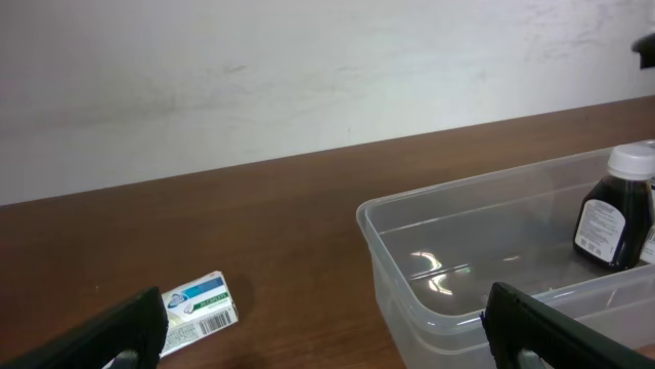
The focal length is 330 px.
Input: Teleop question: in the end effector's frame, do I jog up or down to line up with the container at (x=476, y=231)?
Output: It's down.
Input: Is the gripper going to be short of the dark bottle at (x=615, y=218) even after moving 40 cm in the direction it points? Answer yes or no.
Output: no
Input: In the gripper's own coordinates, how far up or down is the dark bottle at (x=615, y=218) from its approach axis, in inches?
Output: It's 3.1 in down.
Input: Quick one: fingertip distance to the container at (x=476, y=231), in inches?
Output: My estimate: 10.4 in.
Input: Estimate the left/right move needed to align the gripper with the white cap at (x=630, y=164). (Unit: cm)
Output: Approximately 24.8 cm right.
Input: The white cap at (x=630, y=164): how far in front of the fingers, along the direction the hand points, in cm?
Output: Estimated 18.0 cm.
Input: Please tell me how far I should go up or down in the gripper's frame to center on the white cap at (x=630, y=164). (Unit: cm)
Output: The gripper should go 3.1 cm down.
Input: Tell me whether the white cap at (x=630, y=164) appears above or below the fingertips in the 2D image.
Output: The white cap at (x=630, y=164) appears above the fingertips in the 2D image.
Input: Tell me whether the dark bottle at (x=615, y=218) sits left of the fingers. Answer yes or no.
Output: no
